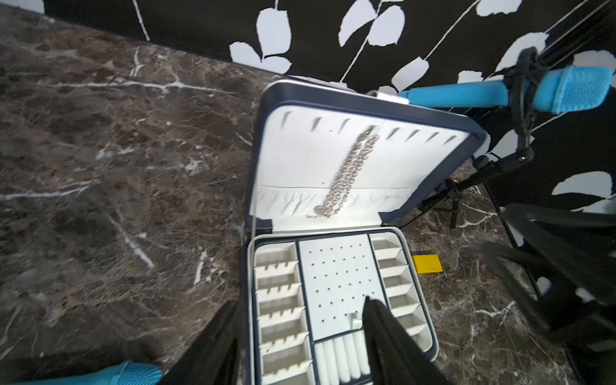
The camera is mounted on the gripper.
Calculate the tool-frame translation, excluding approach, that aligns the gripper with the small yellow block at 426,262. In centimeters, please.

Right: 22.8 cm, down: 20.6 cm.

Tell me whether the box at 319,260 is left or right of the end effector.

Right.

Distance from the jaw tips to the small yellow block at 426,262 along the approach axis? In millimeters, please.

231 mm.

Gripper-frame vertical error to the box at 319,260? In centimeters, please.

Down: 11.1 cm.

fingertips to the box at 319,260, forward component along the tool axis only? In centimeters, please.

14.0 cm.

